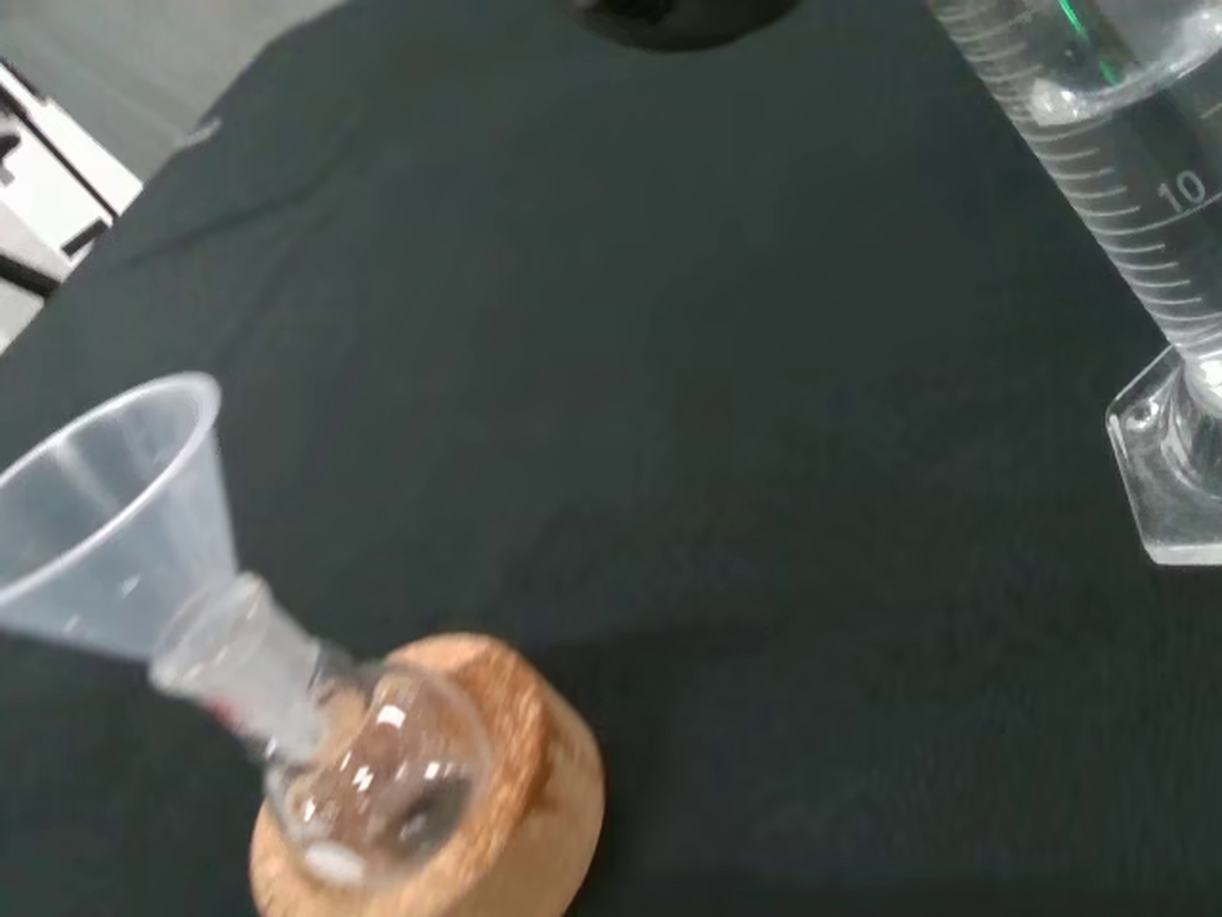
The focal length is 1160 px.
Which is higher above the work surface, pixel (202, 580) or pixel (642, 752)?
It's pixel (202, 580).
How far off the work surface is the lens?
The camera is at 21.3 centimetres.
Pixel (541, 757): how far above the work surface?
Its height is 2.6 centimetres.
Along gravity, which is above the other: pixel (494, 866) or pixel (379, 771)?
Pixel (379, 771) is higher.
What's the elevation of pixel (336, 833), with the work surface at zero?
It's 4.1 centimetres up.
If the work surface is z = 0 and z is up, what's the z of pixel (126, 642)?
It's 10.3 centimetres up.
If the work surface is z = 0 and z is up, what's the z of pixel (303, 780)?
It's 5.3 centimetres up.
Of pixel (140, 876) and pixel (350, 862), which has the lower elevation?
It's pixel (140, 876).
